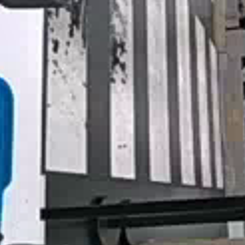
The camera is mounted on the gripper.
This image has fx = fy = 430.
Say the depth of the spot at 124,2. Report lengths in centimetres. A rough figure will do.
325 cm
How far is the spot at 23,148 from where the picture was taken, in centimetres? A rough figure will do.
69 cm
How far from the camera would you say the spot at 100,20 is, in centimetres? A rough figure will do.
286 cm
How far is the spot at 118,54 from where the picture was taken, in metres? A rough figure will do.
3.10 m
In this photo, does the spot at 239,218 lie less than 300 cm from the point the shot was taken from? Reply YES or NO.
YES
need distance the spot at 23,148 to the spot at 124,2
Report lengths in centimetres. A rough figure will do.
273 cm
